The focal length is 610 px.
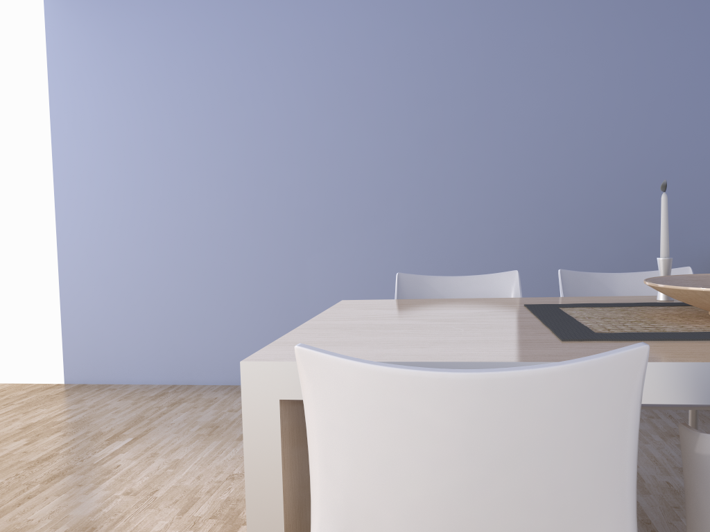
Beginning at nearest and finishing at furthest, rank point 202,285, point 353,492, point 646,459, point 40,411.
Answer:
point 353,492, point 646,459, point 40,411, point 202,285

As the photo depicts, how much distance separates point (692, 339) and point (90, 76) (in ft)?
12.9

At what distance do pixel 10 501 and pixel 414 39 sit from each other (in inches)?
121

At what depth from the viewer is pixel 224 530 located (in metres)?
1.98

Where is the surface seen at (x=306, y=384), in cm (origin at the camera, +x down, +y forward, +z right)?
(16, 81, -6)

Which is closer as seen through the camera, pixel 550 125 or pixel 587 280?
pixel 587 280

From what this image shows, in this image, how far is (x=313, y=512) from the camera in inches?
34.0

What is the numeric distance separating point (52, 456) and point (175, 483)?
727 millimetres

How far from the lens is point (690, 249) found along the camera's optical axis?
347 centimetres

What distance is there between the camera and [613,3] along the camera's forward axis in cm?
347

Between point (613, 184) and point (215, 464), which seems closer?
point (215, 464)

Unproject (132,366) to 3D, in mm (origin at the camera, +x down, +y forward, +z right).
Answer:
(665, 4050, -1468)

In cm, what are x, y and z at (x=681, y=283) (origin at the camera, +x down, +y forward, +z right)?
(5, 158, 84)

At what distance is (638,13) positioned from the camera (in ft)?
11.3

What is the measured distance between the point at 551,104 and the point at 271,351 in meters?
2.93

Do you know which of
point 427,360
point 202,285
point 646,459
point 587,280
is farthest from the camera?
point 202,285

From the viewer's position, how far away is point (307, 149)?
379 cm

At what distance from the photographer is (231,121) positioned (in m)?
3.86

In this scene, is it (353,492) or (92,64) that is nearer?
(353,492)

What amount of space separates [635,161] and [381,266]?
1.57 metres

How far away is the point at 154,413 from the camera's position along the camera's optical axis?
11.0 ft

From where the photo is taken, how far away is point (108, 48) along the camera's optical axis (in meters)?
3.96

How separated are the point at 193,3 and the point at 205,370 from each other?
7.63 ft
